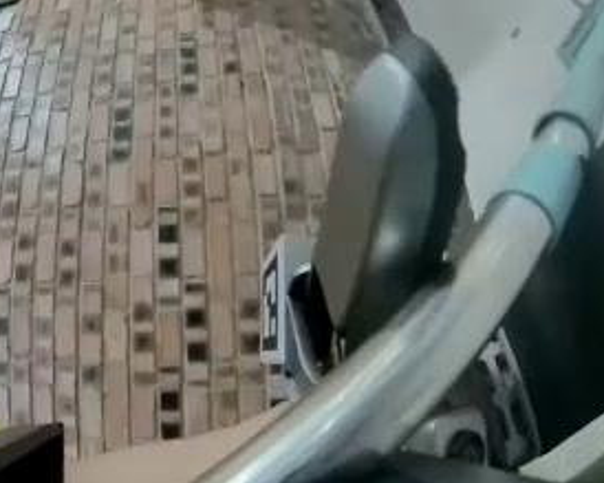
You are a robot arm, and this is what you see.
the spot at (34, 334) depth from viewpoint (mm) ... 569
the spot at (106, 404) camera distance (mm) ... 585
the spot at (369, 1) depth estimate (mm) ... 1124
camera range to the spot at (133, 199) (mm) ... 716
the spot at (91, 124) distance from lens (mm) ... 735
